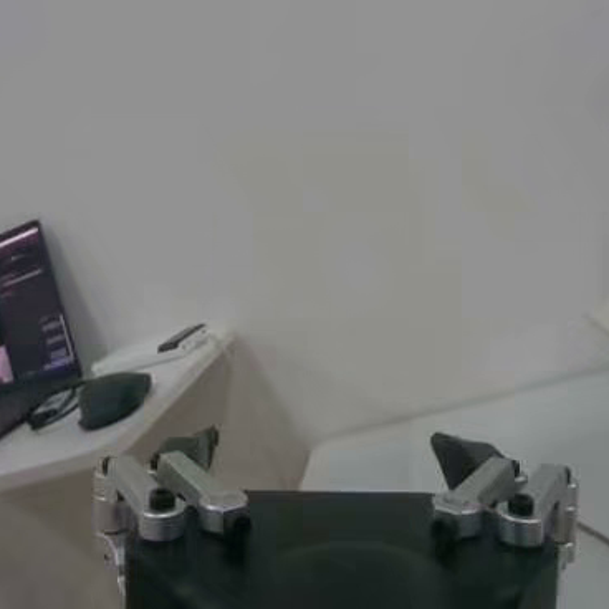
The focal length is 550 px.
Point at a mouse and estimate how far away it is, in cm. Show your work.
Position in the image: (113, 396)
Opposite edges: (80, 408), (151, 385)
Span in pixels = √((151 − 80)² + (408 − 385)²) = 75 px
Actual span ≈ 7.7 cm
Depth = focal length × actual span ÷ span in pixels = 550 × 7.7 ÷ 75 = 56.5 cm
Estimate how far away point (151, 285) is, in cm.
82.5
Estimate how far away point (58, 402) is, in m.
0.70
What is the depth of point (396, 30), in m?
0.67
